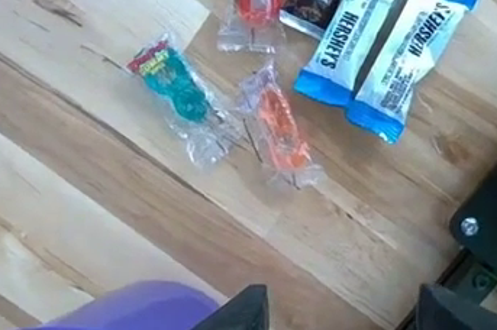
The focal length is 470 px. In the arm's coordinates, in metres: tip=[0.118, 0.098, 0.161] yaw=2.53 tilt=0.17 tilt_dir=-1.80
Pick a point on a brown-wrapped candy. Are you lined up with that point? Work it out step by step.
Brown-wrapped candy: at (312, 5)
Where the gripper would land: (342, 194)
Error right in the picture ≈ -0.018 m
Error up in the picture ≈ 0.104 m
Picture right, in the arm's axes = (cos(yaw), sin(yaw)) = (cos(2.53), sin(2.53)) = (-0.819, 0.574)
Picture up, in the arm's axes = (-sin(yaw), cos(yaw)) = (-0.574, -0.819)
Move = error right × picture right + error up × picture up = -0.018 × (-0.819, 0.574) + 0.104 × (-0.574, -0.819) = (-0.045, -0.096) m
New position = tip + move = (0.118, 0.098) + (-0.045, -0.096) = (0.073, 0.002) m
Length of the move = √((-0.045)² + (-0.096)²) = 0.106 m
Lined up (within 0.02 m)? 0.106 ≥ 0.02, so no
